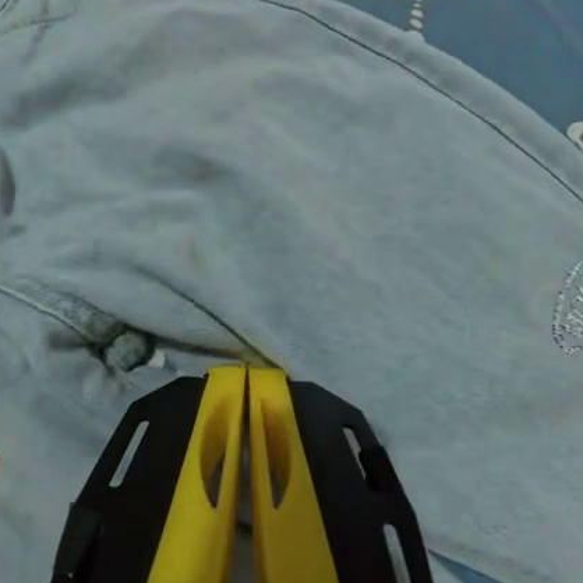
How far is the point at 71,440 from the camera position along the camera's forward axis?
192 mm

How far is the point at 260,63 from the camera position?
283 millimetres

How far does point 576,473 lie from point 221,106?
1.169ft

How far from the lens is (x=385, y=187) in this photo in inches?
10.15

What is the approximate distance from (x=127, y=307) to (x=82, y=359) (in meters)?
0.042

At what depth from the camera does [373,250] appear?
249mm

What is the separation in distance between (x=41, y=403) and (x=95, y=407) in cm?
3.7

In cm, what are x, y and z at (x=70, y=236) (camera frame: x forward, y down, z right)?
(24.1, -4.3, -14.8)

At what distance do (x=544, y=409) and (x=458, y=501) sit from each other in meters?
0.086

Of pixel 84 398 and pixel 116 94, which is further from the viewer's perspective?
pixel 116 94

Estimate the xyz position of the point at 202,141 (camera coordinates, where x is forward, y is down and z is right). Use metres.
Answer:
(0.266, -0.108, -0.059)

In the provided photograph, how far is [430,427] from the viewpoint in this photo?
0.710ft

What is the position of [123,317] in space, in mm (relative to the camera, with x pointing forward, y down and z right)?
(225, 13, -103)

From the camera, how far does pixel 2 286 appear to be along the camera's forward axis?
22.1cm

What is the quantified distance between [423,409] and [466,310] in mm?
69

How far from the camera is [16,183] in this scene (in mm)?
253

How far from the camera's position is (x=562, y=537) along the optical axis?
0.633 feet

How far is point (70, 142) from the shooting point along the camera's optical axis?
266 mm

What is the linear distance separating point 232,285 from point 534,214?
221 millimetres

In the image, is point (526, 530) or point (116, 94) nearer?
point (526, 530)
